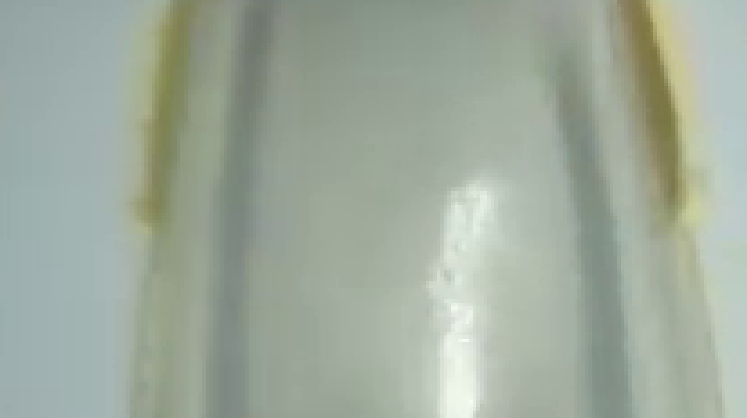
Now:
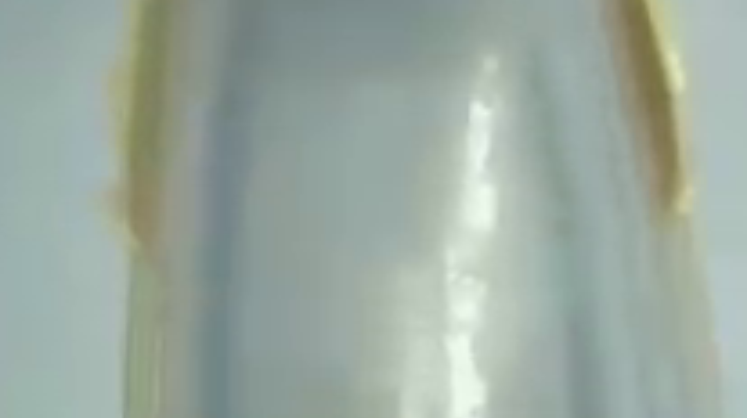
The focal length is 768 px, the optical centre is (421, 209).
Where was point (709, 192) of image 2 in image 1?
out of view
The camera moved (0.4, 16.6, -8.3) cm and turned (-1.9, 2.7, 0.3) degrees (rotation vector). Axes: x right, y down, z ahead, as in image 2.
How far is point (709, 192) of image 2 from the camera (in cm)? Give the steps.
Same point in image 1: out of view, so can't triangulate
Depth ≈ 24.0 cm
